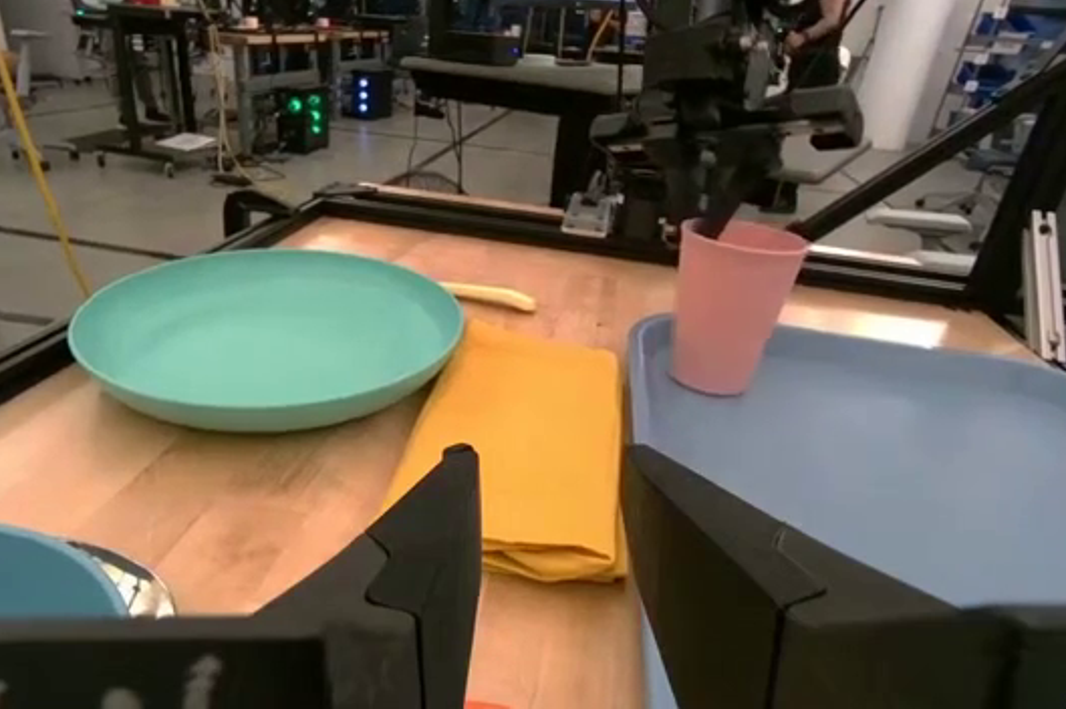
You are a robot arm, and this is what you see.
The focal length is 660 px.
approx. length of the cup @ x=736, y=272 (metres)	0.118
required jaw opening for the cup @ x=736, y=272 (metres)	0.064
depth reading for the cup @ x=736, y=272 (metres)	0.397
